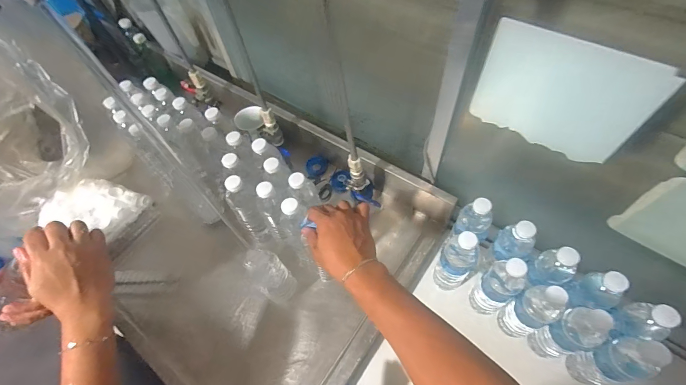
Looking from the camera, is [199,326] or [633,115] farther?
[199,326]

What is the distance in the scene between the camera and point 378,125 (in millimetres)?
849

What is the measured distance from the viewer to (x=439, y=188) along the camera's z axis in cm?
71.7

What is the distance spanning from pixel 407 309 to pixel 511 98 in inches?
14.11

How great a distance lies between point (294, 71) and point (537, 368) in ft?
2.932

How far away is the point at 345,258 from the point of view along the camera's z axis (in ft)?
1.488

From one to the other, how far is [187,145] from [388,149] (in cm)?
49.0

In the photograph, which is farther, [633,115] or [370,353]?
[370,353]

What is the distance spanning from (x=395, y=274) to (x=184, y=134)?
0.572m

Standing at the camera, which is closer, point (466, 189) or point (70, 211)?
point (466, 189)

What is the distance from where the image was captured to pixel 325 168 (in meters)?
0.897

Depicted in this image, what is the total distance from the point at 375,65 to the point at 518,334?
773mm

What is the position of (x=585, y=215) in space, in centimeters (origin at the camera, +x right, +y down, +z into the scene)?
(45.7, 4.4, 62.5)

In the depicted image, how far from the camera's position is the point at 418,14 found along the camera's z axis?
86.0 cm

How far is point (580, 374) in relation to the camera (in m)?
0.624

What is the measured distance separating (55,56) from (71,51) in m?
0.038

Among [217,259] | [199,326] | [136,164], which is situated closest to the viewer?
[199,326]

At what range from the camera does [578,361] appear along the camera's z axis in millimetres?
629

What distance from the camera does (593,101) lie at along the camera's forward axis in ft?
1.442

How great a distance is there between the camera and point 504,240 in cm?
64.0

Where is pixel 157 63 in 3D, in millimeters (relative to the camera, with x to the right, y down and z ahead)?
(-592, -409, 1043)

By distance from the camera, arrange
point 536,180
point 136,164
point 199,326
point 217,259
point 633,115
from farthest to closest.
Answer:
point 136,164 > point 217,259 > point 199,326 > point 536,180 > point 633,115

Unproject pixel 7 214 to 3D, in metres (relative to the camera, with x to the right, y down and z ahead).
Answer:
(-0.891, 0.057, 0.865)
